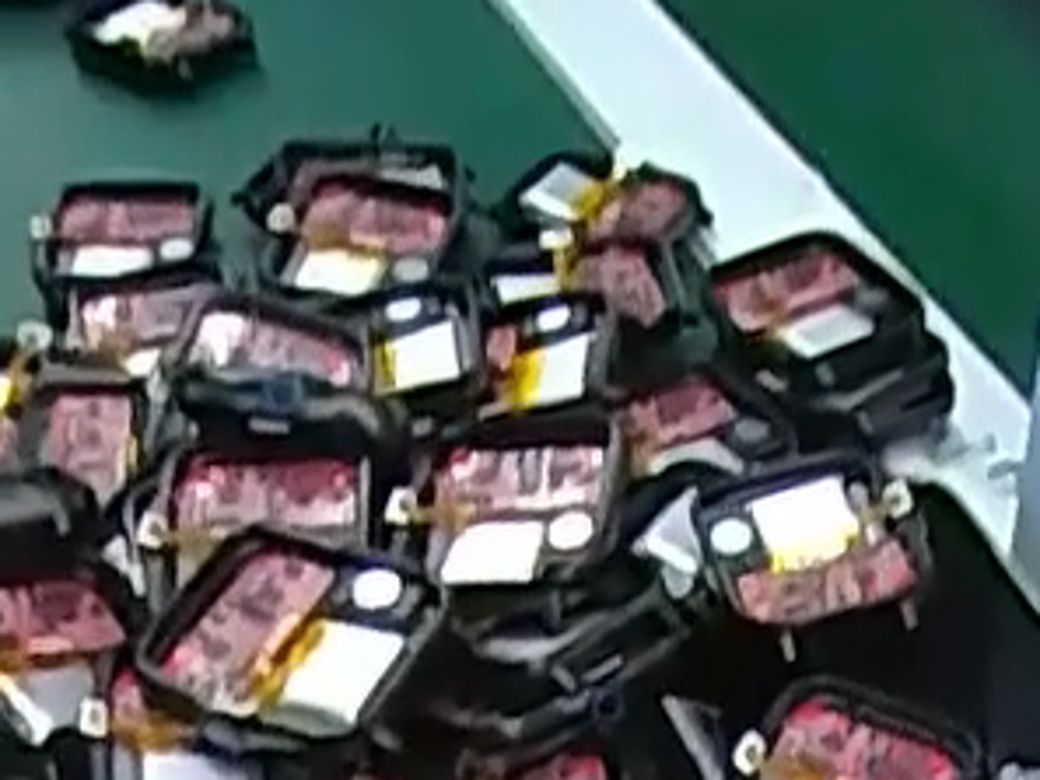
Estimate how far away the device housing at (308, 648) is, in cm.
34.0
